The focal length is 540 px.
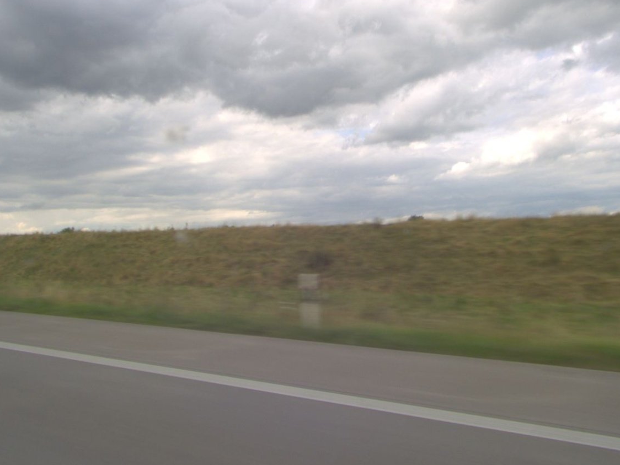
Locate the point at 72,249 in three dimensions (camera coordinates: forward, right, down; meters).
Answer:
(46.08, -20.25, 1.38)

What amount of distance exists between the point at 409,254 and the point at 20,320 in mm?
22619

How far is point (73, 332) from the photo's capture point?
984 centimetres

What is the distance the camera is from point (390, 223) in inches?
1388

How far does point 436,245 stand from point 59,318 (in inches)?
901

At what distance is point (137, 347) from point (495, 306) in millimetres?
16675

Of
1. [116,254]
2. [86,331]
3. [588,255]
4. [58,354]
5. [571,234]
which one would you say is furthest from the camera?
[116,254]

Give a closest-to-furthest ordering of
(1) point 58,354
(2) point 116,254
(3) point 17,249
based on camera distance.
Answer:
(1) point 58,354
(2) point 116,254
(3) point 17,249

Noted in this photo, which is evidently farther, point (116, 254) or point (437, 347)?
point (116, 254)

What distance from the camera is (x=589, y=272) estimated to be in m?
24.8

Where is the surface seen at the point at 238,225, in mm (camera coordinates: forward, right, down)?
(41036, -5468, -525)

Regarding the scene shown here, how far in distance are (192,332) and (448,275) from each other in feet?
65.8

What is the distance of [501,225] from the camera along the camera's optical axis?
30.9m

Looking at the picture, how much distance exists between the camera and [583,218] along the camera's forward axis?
29295mm

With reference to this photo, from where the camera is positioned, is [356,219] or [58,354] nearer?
[58,354]

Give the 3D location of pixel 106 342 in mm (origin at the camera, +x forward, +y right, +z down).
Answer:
(8887, -3361, 1740)

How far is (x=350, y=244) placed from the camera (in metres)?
33.9

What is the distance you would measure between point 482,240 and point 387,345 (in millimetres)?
23549

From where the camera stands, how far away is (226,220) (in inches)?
1725

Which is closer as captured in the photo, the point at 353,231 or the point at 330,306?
the point at 330,306

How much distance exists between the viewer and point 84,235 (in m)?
48.9

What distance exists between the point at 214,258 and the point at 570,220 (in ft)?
71.6

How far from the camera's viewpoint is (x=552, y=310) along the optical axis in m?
20.8
